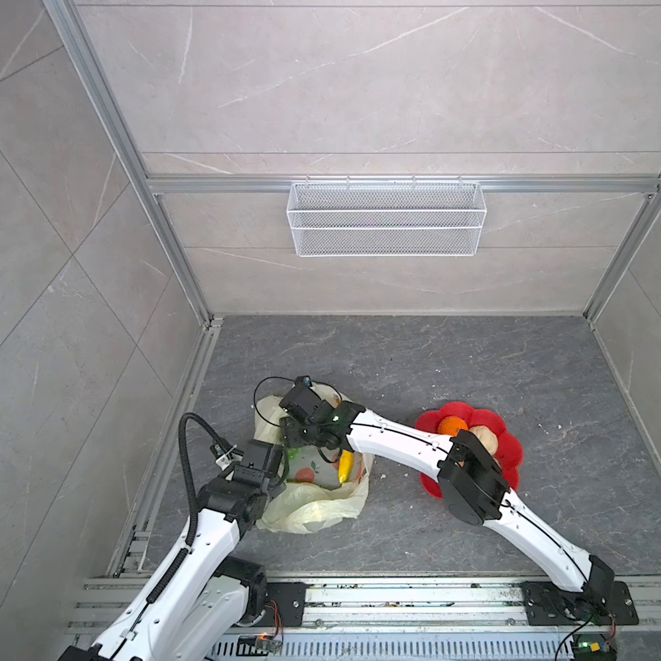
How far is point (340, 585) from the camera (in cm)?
78.6
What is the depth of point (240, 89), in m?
0.797
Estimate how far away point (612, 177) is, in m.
0.918
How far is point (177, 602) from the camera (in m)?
0.455
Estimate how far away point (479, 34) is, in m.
0.727
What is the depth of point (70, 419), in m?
0.735
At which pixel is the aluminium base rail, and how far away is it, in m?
(332, 605), 0.763 m
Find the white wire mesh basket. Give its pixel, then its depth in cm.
(322, 224), 95.2 cm
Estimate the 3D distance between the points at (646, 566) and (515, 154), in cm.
89.2
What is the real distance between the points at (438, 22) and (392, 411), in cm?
79.7
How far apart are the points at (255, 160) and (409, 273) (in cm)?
48.7
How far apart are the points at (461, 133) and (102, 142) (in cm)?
73.6
